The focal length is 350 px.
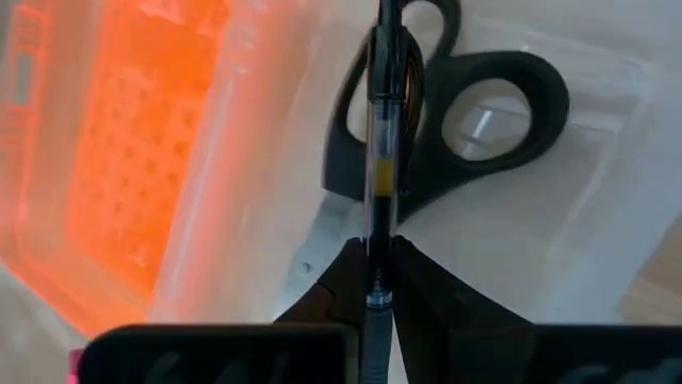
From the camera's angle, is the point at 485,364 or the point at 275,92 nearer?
the point at 485,364

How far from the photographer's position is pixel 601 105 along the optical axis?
10.0cm

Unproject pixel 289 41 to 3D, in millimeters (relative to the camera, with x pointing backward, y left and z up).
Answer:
(-147, 23, 66)

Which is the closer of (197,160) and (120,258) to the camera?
(197,160)

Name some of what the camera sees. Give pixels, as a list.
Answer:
- clear-barrelled black pen (379, 160)

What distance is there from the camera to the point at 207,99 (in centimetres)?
16.9

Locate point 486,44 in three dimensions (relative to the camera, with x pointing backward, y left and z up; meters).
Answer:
(-0.113, -0.048, 0.050)

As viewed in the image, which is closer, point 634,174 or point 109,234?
point 634,174

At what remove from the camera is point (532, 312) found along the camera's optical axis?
0.364ft

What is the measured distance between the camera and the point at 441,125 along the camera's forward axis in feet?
0.366

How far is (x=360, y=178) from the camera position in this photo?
0.123 metres

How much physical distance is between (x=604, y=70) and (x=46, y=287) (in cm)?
28.1

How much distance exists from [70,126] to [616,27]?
0.268 meters

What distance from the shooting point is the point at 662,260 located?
9.5 cm

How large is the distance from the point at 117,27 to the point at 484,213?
21.6 cm

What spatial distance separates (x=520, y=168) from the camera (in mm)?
111

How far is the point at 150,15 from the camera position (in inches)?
7.22

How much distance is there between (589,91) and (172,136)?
0.605 feet
